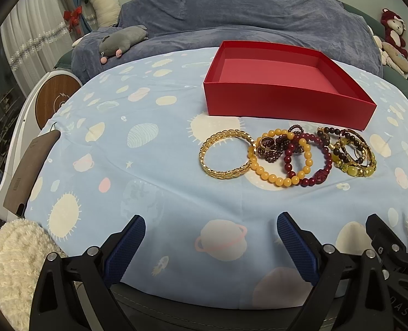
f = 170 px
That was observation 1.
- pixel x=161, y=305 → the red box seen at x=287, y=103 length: 9.4 inches
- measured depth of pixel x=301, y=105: 6.7 inches
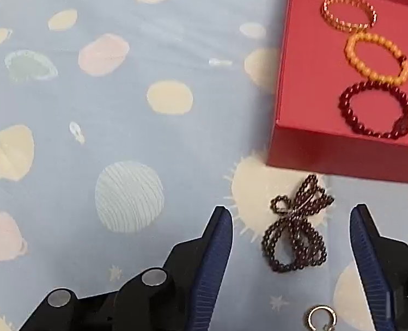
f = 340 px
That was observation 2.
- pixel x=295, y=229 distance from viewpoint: 7.6 inches
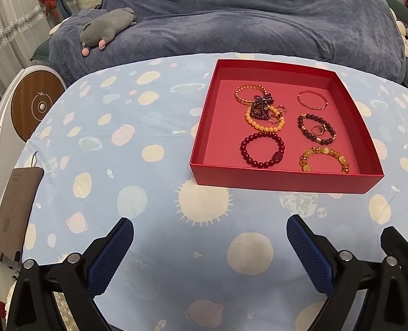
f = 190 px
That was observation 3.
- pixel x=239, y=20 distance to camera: 28.4 inches
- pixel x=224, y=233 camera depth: 7.9 inches
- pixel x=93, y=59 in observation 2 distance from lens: 10.6 inches
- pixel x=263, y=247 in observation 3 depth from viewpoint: 7.3 inches
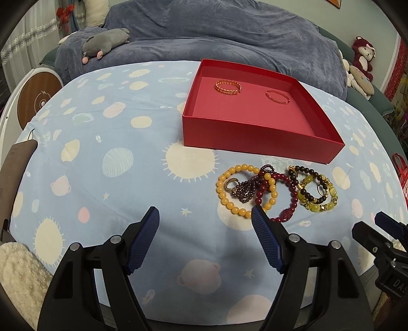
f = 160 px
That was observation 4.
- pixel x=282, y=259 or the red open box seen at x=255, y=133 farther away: the red open box seen at x=255, y=133
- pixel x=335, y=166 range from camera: 8.1 inches
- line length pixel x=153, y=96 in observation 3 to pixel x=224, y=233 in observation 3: 11.8 inches
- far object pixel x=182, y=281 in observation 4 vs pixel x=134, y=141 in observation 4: pixel x=134, y=141 in observation 4
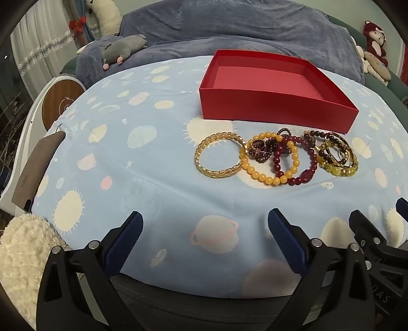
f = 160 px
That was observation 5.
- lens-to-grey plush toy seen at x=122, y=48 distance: 30.5 inches
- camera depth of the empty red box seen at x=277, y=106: 6.9 inches
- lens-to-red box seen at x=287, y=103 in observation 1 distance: 6.8 inches
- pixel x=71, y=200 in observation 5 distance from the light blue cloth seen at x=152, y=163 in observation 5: 5.3 inches
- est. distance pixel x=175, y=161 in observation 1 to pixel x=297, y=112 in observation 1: 6.2 inches
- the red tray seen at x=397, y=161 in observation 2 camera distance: 7.0 inches
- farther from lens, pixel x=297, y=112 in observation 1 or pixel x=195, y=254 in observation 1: pixel x=297, y=112 in observation 1
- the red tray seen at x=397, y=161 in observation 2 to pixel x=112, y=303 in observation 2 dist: 6.9 inches
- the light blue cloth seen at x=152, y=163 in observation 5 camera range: 6.9 inches
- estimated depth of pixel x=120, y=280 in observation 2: 7.2 inches
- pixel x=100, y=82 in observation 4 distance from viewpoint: 13.1 inches
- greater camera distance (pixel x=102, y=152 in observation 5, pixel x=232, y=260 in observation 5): pixel x=102, y=152 in observation 5
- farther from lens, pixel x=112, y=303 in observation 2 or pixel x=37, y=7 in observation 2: pixel x=37, y=7 in observation 2
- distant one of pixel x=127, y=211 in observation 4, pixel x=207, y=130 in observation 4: pixel x=207, y=130 in observation 4
